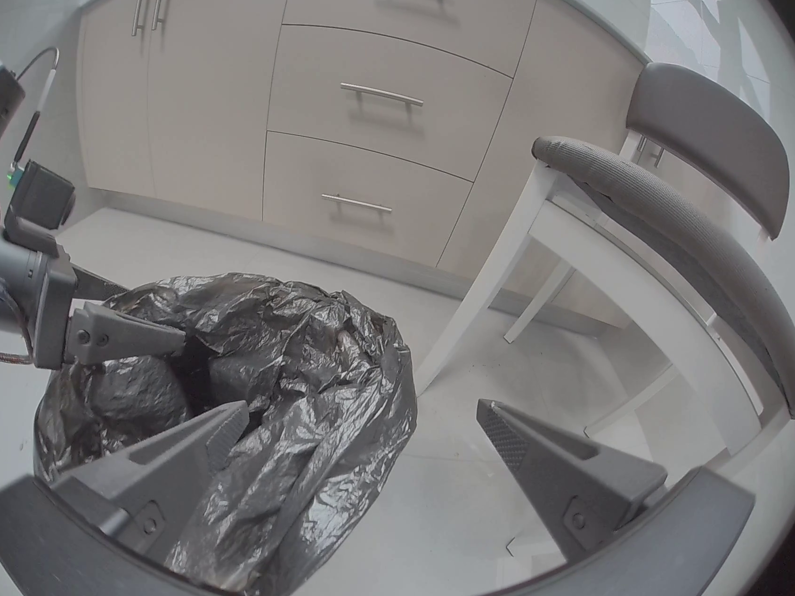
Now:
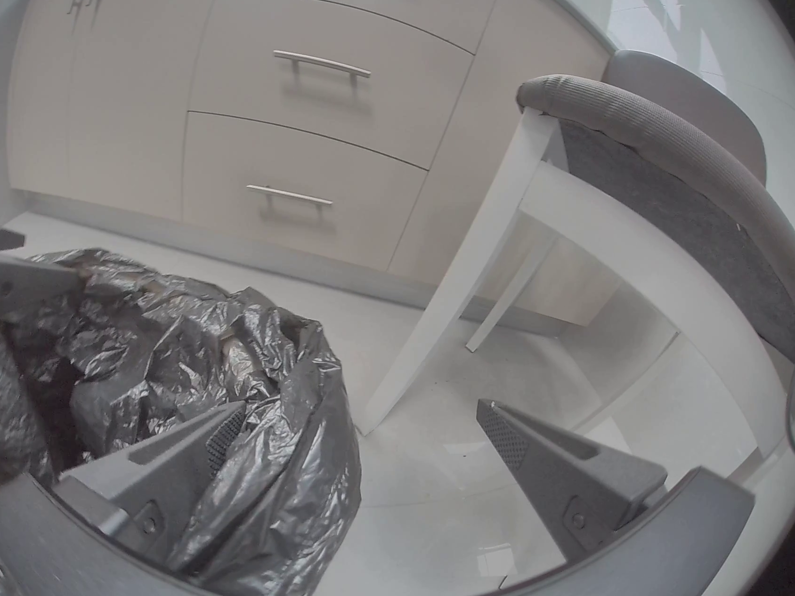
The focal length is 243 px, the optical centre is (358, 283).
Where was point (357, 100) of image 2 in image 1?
[412, 124]
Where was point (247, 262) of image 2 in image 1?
[315, 256]
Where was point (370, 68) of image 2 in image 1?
[423, 98]
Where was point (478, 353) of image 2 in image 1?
[515, 345]
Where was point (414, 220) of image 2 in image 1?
[461, 224]
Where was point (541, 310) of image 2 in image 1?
[577, 308]
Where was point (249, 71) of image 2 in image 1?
[319, 99]
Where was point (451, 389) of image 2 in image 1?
[486, 372]
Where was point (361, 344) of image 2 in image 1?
[412, 328]
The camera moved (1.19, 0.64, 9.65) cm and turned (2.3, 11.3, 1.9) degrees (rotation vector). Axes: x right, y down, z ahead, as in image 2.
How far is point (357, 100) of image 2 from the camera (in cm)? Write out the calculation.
Same point in image 1: (412, 124)
Lens distortion: too large to triangulate
Depth ≈ 33.7 cm
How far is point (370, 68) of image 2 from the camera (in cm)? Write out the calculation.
Same point in image 1: (423, 98)
Lens distortion: too large to triangulate
Depth ≈ 30.8 cm
